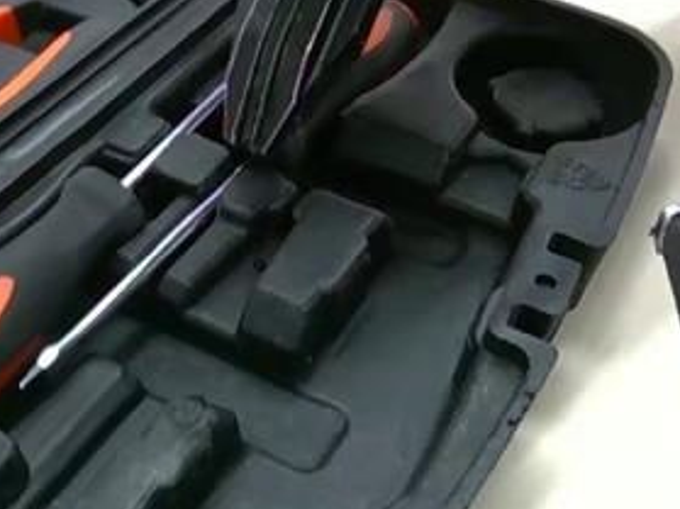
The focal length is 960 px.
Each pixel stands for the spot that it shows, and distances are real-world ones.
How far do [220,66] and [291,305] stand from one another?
95 mm

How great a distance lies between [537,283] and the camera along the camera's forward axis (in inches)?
9.27

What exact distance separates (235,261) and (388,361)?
4.7cm

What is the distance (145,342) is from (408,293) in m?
0.070

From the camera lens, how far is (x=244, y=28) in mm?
256

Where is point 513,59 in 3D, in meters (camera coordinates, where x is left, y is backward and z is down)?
(-0.055, -0.314, -0.062)

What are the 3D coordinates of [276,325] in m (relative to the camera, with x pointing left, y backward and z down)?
(0.015, -0.230, 0.017)

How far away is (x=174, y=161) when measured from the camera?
0.256m

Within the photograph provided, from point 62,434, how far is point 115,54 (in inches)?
4.87

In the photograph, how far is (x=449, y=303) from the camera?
253 millimetres

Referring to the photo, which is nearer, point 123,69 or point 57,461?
point 57,461

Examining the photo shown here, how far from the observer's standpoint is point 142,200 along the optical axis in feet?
0.829

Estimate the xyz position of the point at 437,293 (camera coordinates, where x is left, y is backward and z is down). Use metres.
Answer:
(-0.025, -0.255, 0.010)

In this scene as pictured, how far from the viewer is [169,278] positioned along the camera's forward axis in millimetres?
236

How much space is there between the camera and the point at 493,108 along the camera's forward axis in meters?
0.299

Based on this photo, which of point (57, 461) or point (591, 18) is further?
point (591, 18)

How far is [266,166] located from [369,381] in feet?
0.221

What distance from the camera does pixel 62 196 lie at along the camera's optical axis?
9.54 inches

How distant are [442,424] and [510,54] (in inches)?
5.56

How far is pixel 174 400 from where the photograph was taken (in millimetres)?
224
